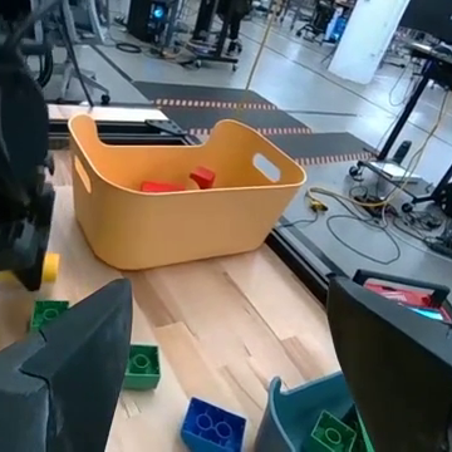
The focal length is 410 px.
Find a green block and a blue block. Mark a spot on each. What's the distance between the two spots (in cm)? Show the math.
Green block: at (141, 381), depth ≈ 33.7 cm
Blue block: at (214, 427), depth ≈ 31.4 cm
Gap across the image ≈ 6.5 cm
Depth gap = 33.7 - 31.4 = 2.3 cm
Straight-line distance = √(gap across the image² + depth gap²) = √(6.5² + 2.3²) = 6.9 cm
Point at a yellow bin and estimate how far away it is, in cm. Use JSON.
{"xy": [150, 230], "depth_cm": 41.1}
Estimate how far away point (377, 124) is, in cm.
437.5
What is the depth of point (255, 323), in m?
0.45
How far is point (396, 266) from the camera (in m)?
2.27
